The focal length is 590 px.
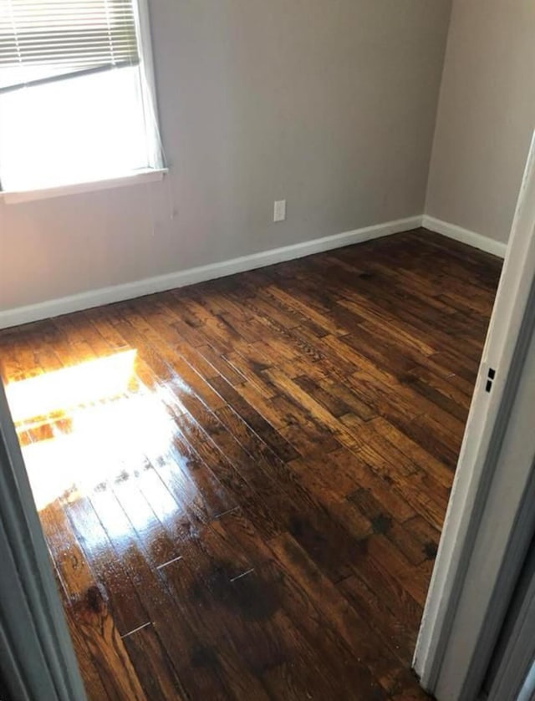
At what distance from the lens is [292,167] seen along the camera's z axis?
331cm

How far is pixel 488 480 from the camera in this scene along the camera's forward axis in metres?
1.03

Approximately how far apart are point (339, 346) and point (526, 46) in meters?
1.94

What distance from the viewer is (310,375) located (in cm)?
247

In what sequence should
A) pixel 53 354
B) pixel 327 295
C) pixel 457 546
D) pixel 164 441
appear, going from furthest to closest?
1. pixel 327 295
2. pixel 53 354
3. pixel 164 441
4. pixel 457 546

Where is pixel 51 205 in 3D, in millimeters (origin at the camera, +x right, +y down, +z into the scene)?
(-993, -669, 2691)

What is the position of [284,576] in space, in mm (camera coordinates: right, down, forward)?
(47, 624, 1620)

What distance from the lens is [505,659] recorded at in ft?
3.52

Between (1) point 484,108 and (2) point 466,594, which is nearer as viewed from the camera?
(2) point 466,594

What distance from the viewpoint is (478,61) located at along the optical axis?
337 centimetres

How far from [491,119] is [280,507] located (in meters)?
2.72

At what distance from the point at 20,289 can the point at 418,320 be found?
6.38 feet

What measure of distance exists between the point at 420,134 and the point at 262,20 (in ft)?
4.47

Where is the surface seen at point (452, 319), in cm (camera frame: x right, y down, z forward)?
(92, -15, 292)

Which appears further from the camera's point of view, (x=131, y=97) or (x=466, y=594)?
(x=131, y=97)

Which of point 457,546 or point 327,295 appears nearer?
point 457,546

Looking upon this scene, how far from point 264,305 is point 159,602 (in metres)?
1.78

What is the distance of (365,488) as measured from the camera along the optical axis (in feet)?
6.23

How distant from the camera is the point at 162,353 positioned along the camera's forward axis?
8.65 ft

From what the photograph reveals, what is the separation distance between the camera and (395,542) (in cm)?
171

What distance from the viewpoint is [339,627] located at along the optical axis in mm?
1488

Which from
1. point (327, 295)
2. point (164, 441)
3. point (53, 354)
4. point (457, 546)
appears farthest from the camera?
point (327, 295)

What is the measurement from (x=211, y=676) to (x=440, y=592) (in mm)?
584
